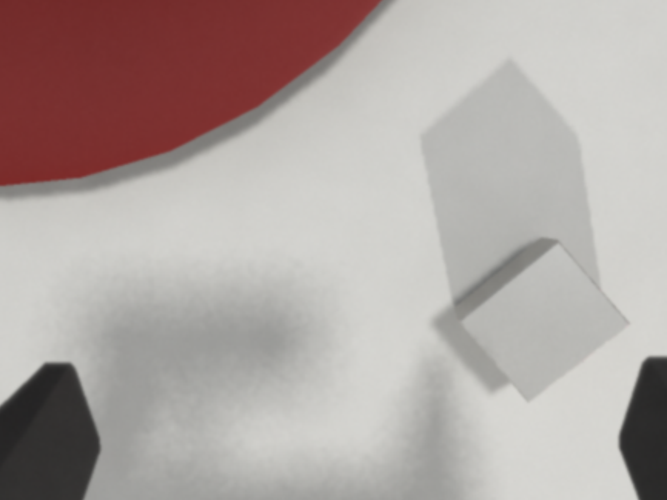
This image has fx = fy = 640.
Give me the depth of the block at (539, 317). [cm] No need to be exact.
14 cm
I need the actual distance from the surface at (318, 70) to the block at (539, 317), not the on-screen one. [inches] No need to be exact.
3 in
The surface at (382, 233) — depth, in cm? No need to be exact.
16 cm
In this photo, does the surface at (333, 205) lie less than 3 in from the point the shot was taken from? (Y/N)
N
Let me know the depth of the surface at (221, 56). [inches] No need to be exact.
6 in
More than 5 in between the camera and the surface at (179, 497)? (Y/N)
Y
